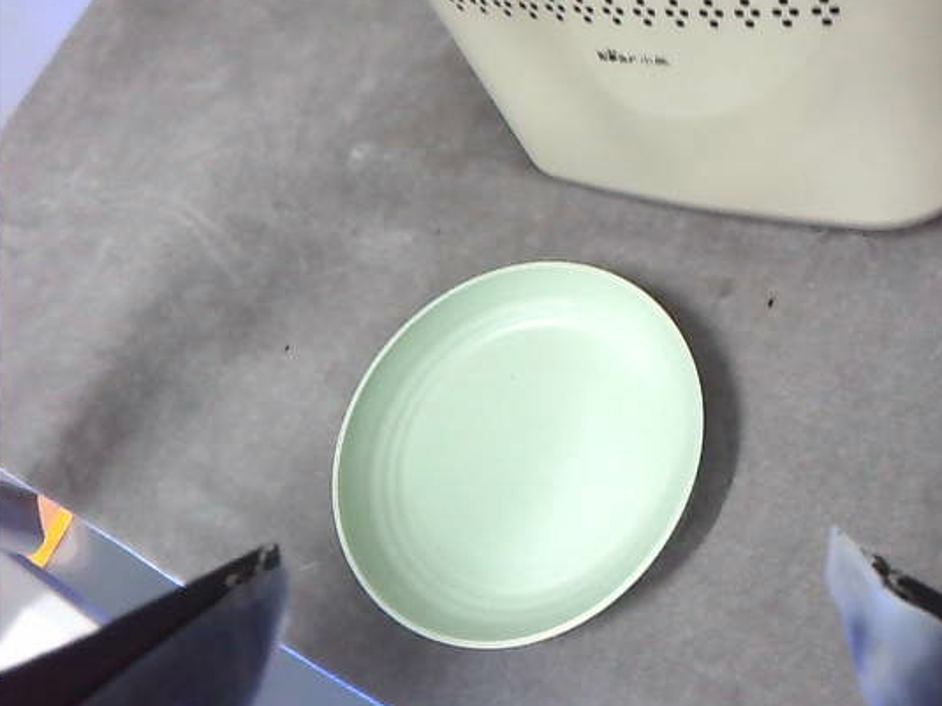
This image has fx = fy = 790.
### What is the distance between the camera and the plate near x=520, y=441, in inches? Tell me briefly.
The plate near x=520, y=441 is at a depth of 15.9in.

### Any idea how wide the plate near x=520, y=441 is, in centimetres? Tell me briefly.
Side to side, the width of the plate near x=520, y=441 is about 19.6cm.

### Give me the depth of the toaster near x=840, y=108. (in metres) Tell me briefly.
The camera sees the toaster near x=840, y=108 at a depth of 0.299m.

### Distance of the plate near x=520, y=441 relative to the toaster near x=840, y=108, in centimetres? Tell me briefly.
The distance from the toaster near x=840, y=108 to the plate near x=520, y=441 is 20.9cm.

